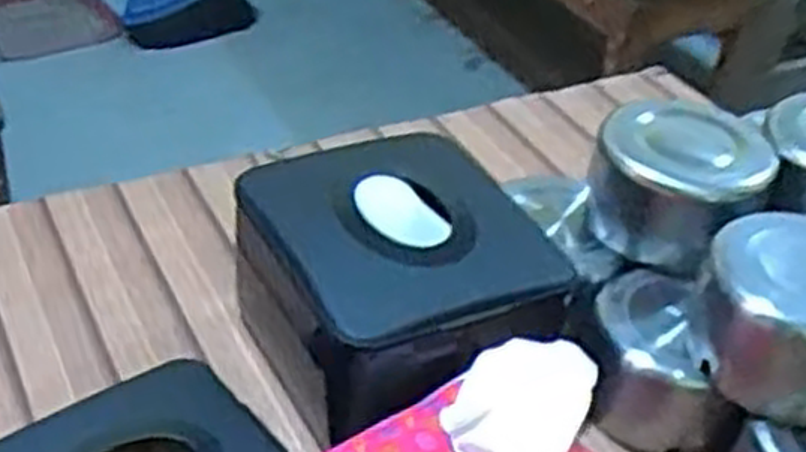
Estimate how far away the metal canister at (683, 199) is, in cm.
52.4
